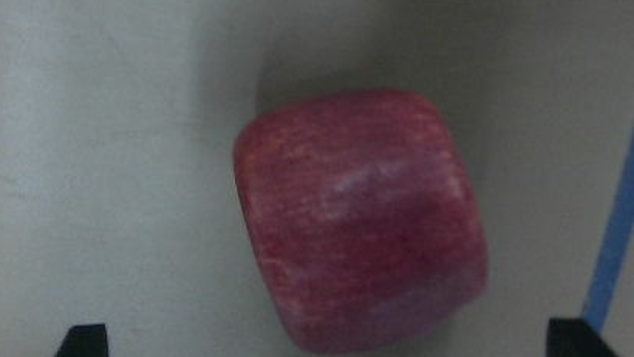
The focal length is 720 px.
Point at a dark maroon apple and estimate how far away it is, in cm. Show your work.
Position in the image: (361, 212)
Endpoints: (325, 97), (398, 339)
Size in pixels = √((398 − 325)² + (339 − 97)²) = 253 px
Physical size ≈ 7.5 cm
Depth = focal length × physical size / size in pixels = 720 × 7.5 / 253 = 21.3 cm
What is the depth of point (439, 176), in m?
0.20
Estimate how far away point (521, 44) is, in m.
0.23
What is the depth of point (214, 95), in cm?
23.3
